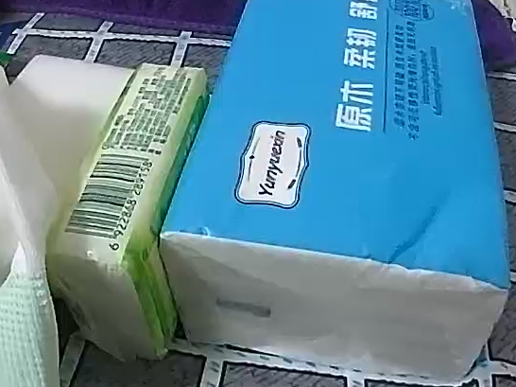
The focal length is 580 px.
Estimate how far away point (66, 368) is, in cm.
17.1
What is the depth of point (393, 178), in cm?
14.1
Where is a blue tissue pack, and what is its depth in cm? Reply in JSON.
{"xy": [335, 222], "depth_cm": 13.5}
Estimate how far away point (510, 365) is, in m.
0.16
